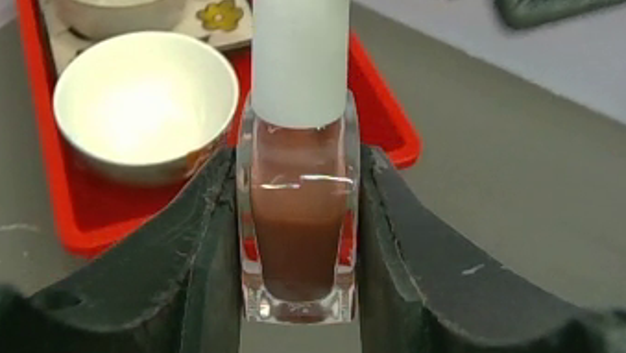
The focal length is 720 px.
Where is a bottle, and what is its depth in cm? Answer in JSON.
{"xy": [300, 130], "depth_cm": 11.8}
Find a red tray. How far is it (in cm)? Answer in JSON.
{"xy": [95, 209], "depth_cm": 60.7}
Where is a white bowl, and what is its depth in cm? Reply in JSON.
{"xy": [144, 102], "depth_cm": 63.1}
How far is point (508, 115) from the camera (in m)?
0.736
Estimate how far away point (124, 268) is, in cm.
8.6
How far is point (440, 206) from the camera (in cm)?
64.9
